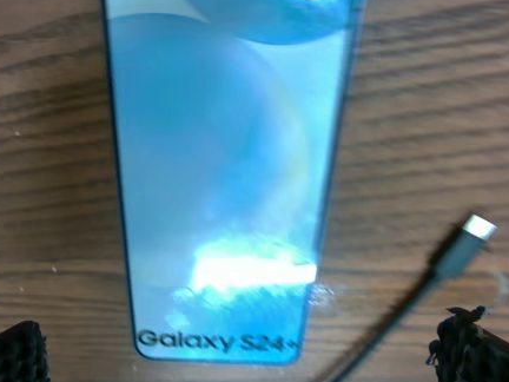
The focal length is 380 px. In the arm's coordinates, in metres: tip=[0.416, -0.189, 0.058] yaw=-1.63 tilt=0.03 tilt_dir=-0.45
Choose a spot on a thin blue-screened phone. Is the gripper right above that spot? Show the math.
Thin blue-screened phone: pixel (227, 60)
Where the gripper would land: (227, 236)
Error right in the image: about -0.001 m
Error up in the image: about 0.062 m
Image right, in the arm's axes = (cos(yaw), sin(yaw)) = (cos(-1.63), sin(-1.63)) = (-0.059, -0.998)
Image up, in the arm's axes = (-sin(yaw), cos(yaw)) = (0.998, -0.059)
Move = error right * image right + error up * image up = -0.001 * (-0.059, -0.998) + 0.062 * (0.998, -0.059) = (0.062, -0.003) m
Target = tip + move = (0.416, -0.189) + (0.062, -0.003) = (0.478, -0.192) m
Length of the move = sqrt(0.062^2 + (-0.003)^2) = 0.062 m
Lined up (within 0.02 m)? 0.062 >= 0.02, so no
